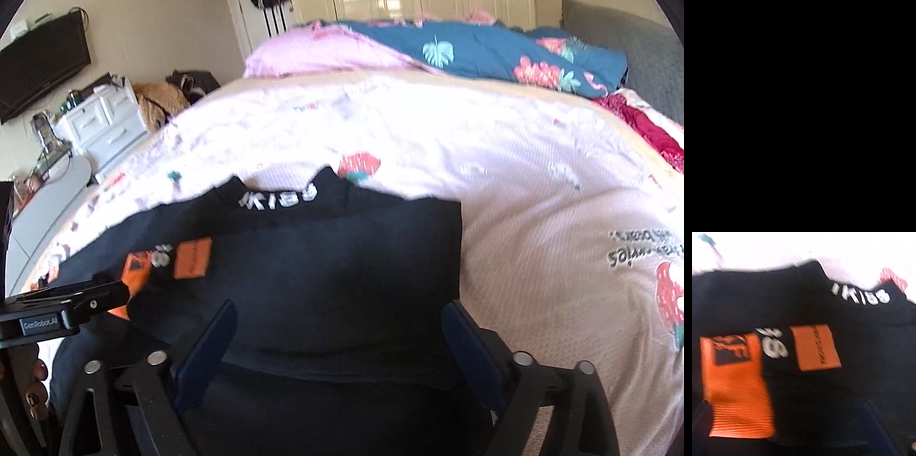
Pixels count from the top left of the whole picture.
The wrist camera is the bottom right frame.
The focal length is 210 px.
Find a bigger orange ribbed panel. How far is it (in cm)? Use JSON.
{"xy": [737, 391], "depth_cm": 15.1}
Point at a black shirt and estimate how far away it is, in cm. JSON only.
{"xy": [871, 378], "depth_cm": 18.7}
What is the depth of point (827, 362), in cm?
19.0
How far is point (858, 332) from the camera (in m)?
0.217
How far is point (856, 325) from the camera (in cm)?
22.3
